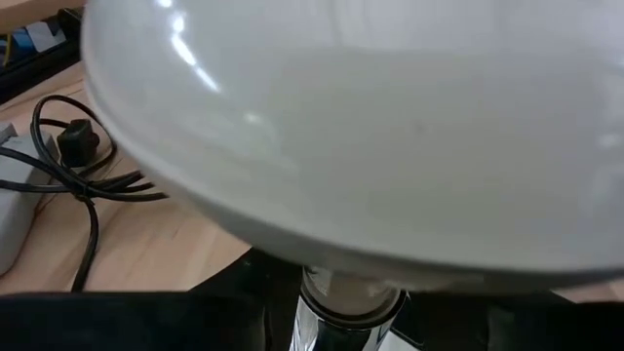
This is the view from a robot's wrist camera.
Find the distance between the spot at [162, 259] and the camera. In cm, please. A rough figure will do.
approx. 19 cm
Distance, the spot at [16, 287] to the spot at [444, 310]? In cm, please. A rough figure will do.
approx. 22 cm
Camera-to-spot at [45, 235] range? In cm, please. A rough figure will do.
approx. 20 cm
